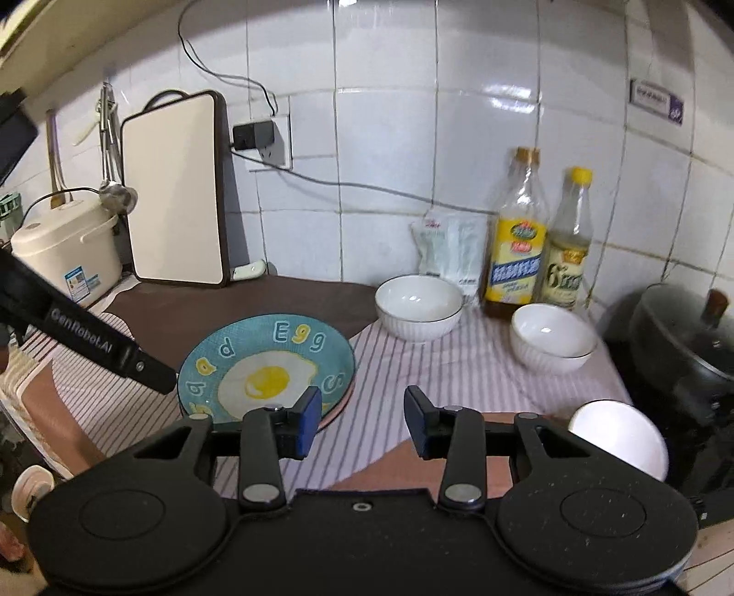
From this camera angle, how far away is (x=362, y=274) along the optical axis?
23.94 inches

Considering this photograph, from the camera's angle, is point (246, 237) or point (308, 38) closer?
point (308, 38)

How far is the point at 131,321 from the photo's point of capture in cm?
51.8

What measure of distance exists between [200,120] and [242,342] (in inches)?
15.88

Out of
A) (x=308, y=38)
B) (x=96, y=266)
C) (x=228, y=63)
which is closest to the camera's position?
(x=308, y=38)

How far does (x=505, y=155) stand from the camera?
17.15 inches

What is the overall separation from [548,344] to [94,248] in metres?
0.849

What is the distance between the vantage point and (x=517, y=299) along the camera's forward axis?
0.483 meters

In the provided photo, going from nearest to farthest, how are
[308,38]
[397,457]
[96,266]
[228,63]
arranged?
1. [397,457]
2. [308,38]
3. [228,63]
4. [96,266]

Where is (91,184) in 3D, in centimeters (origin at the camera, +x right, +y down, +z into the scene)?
(-67.8, -33.6, 60.9)

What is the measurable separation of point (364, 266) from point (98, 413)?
48.9 centimetres

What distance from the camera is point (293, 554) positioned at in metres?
0.043

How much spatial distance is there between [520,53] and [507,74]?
0.044 m

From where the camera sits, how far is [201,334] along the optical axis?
1.601ft

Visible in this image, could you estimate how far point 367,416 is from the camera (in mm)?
362

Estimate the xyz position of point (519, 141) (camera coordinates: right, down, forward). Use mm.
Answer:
(235, -263, 418)

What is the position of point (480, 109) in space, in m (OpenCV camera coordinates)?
(0.175, -0.304, 0.407)

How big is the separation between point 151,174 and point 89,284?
10.38 inches

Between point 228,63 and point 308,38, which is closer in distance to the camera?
point 308,38

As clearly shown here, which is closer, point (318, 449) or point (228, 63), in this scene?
point (318, 449)

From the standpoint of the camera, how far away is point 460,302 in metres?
0.441

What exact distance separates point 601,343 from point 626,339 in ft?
0.560

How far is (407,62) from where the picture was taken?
15.36 inches
